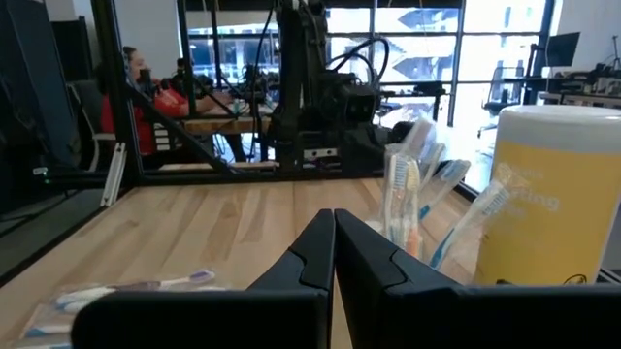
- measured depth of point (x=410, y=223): 29.0 cm
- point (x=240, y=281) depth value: 39.5 cm
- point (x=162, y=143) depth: 176.4 cm
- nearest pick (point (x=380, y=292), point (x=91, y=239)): point (x=380, y=292)
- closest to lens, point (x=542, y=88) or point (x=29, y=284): point (x=29, y=284)
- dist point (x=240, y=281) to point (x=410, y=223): 22.7 cm
